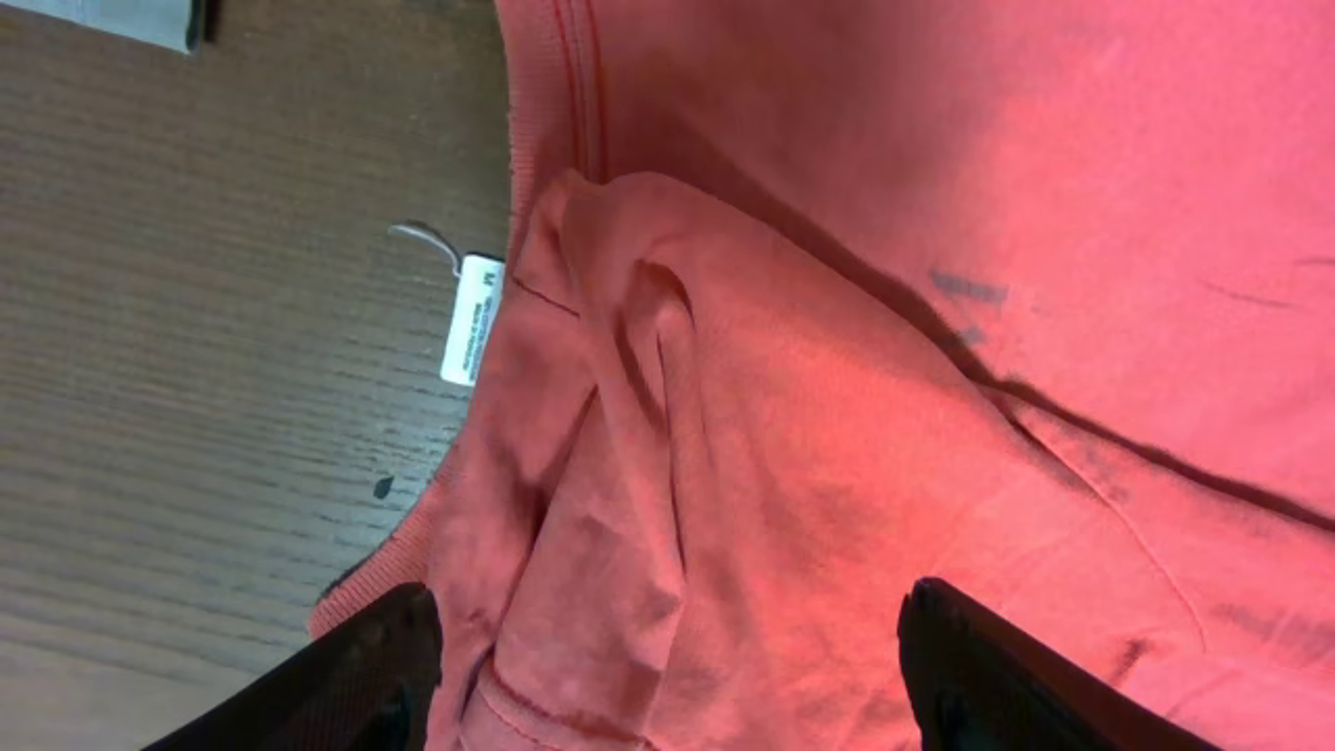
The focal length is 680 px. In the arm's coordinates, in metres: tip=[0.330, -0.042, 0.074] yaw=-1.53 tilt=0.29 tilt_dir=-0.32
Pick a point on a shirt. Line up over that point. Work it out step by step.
Shirt: pixel (835, 420)
Going straight down, the gripper lands at: (639, 464)
Error right in the image ≈ 0.049 m
Error up in the image ≈ 0.009 m
Image right, in the arm's axes = (cos(yaw), sin(yaw)) = (cos(-1.53), sin(-1.53)) = (0.041, -0.999)
Image up, in the arm's axes = (-sin(yaw), cos(yaw)) = (0.999, 0.041)
Move = error right · image right + error up · image up = 0.049 · (0.041, -0.999) + 0.009 · (0.999, 0.041) = (0.011, -0.049) m
Goal = tip + move = (0.330, -0.042) + (0.011, -0.049) = (0.341, -0.091) m
Distance to move = √(0.011² + (-0.049)²) = 0.050 m
Lined up before moving (within 0.02 m)? 0.050 ≥ 0.02, so no
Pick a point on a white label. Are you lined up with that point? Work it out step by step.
White label: pixel (474, 320)
Going straight down, the gripper lands at: (639, 464)
Error right in the image ≈ -0.040 m
Error up in the image ≈ 0.033 m
Image right, in the arm's axes = (cos(yaw), sin(yaw)) = (cos(-1.53), sin(-1.53)) = (0.041, -0.999)
Image up, in the arm's axes = (-sin(yaw), cos(yaw)) = (0.999, 0.041)
Move = error right · image right + error up · image up = -0.040 · (0.041, -0.999) + 0.033 · (0.999, 0.041) = (0.031, 0.041) m
Goal = tip + move = (0.330, -0.042) + (0.031, 0.041) = (0.361, -0.001) m
Distance to move = √(0.031² + 0.041²) = 0.051 m
Lined up (within 0.02 m)? 0.051 ≥ 0.02, so no
